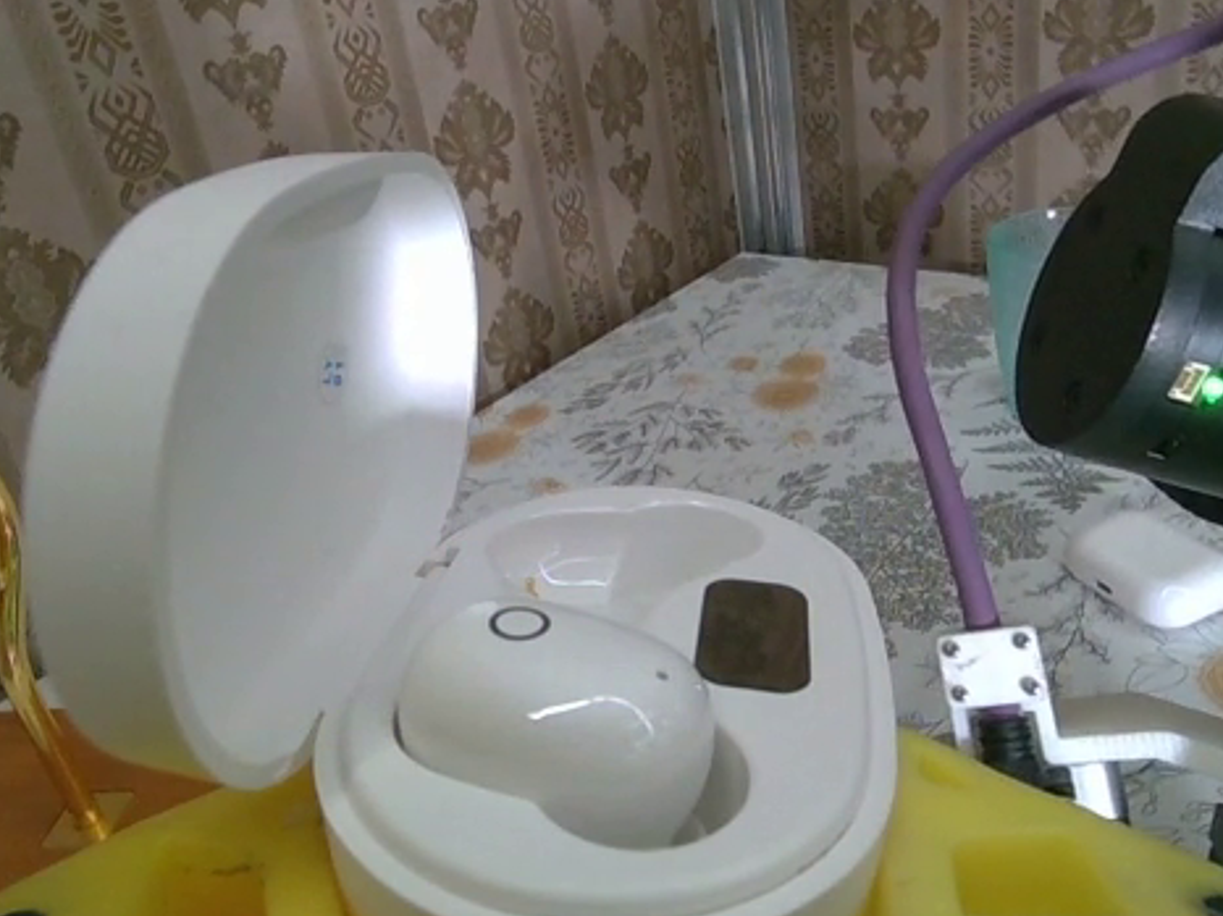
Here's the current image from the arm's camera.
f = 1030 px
### Between the earbud at <549, 704> and the white case at <1145, 565>, which one has the shorter length in reality?
a: the white case
b: the earbud
b

### Toward which side of the frame must the white case at <1145, 565> be moved to get to the earbud at <549, 704>? Choose left or right.
a: left
b: right
a

### where is the charging case at <305, 426> relative to the white case at <1145, 565> in camera left/right, up/down, forward/back terms?
a: left 0.233 meters, then up 0.057 meters, then back 0.307 meters
b: right 0.233 meters, then down 0.057 meters, then back 0.307 meters
c: left 0.233 meters, then down 0.057 meters, then back 0.307 meters
d: right 0.233 meters, then up 0.057 meters, then back 0.307 meters
a

### The white case at <1145, 565> is the target. Does the earbud at <549, 704> need to go farther from the camera or closer to it to reach it? Choose one.
a: closer
b: farther
b

### Assuming the earbud at <549, 704> stays put, should the charging case at <305, 426> be carried down or up in the picture to reach it?
a: up
b: down
b

